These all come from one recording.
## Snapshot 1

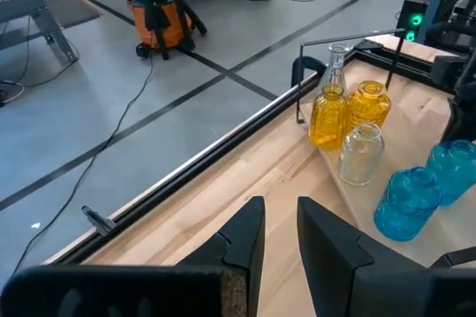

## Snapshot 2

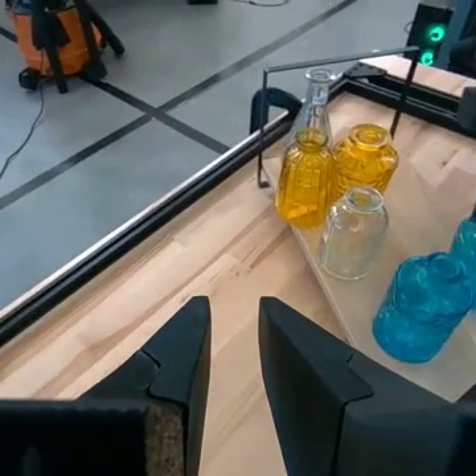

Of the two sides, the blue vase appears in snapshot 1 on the right.
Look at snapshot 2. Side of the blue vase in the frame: right.
